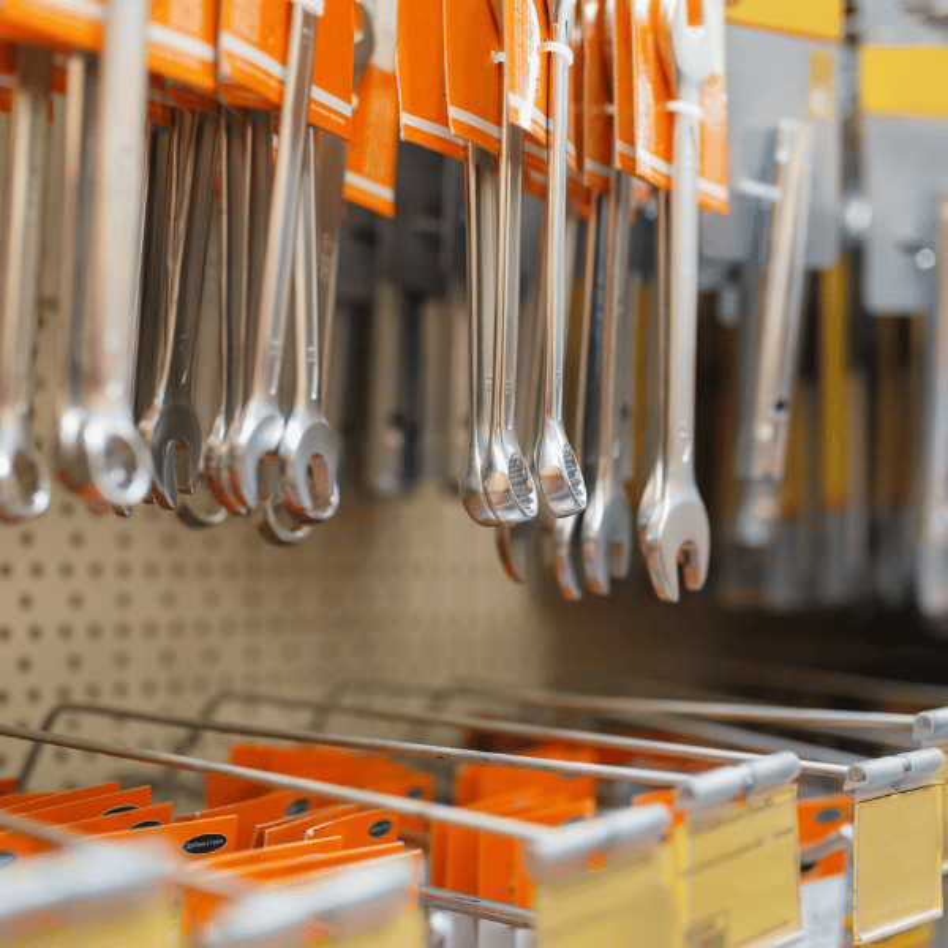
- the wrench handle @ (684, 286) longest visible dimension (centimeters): 12.8
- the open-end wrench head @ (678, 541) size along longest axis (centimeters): 3.8
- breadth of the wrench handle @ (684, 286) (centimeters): 0.9
